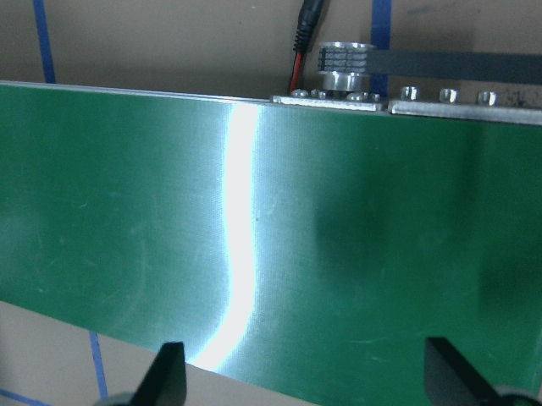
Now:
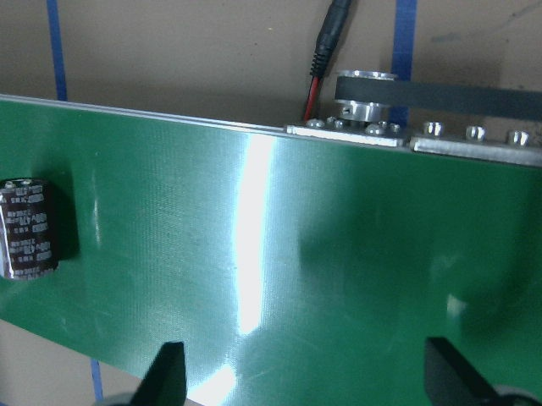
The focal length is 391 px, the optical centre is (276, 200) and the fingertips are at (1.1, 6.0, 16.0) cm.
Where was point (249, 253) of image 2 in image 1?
[240, 223]
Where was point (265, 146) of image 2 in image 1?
[250, 115]
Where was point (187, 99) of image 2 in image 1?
[176, 79]
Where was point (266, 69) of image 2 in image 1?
[251, 46]
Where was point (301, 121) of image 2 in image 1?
[286, 93]
